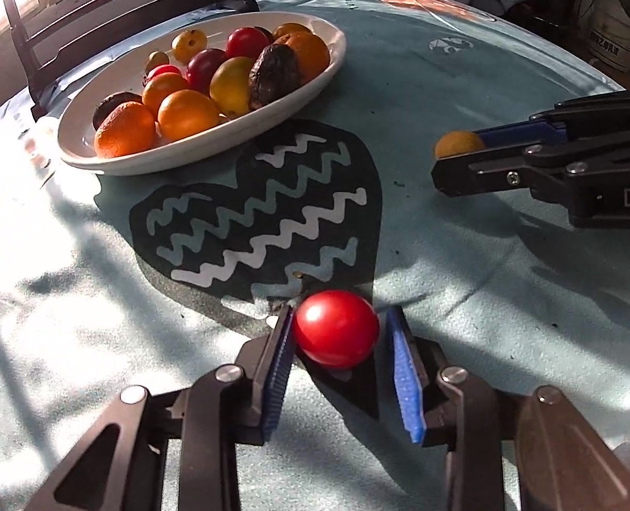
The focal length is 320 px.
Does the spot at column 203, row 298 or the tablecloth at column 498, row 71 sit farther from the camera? The tablecloth at column 498, row 71
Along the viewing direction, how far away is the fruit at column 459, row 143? 5.0 inches
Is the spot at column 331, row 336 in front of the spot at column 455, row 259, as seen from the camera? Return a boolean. True
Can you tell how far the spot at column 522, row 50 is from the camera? 10.1 inches
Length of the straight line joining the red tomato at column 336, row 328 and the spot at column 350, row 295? 0.6 inches
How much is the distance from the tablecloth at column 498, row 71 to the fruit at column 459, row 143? 7.0 inches
